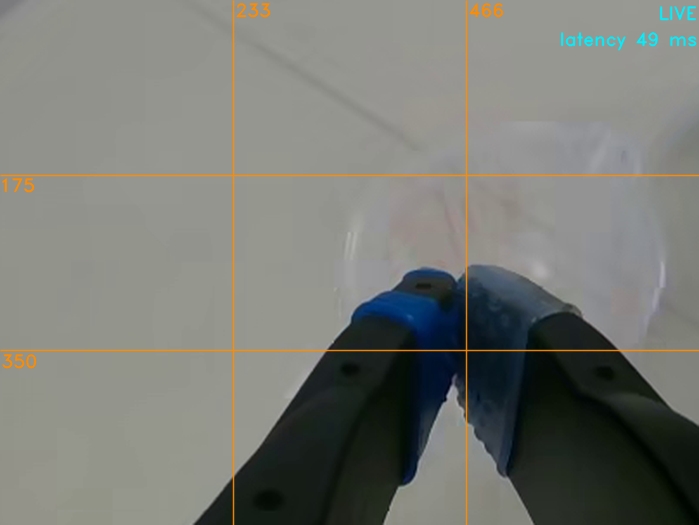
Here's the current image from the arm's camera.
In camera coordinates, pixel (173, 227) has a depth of 350 mm.
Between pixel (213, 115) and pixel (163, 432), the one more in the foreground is pixel (163, 432).
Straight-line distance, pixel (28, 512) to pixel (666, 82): 350 mm.
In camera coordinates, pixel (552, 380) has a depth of 89 mm.
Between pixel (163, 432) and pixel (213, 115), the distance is 175 mm.
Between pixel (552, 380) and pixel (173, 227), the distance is 287 mm.
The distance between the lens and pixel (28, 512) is 294 mm.
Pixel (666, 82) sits 321 mm from the camera.
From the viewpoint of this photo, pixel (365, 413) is 79 mm away.
